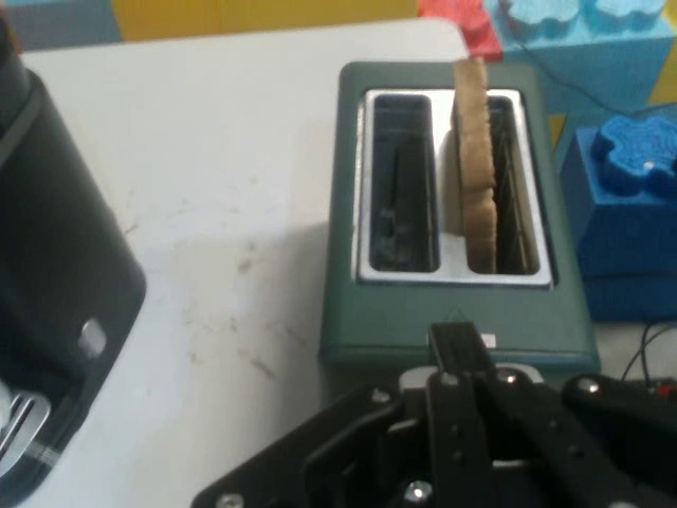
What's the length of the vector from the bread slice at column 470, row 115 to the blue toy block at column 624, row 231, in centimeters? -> 68 centimeters
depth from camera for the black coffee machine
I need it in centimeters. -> 39 centimeters
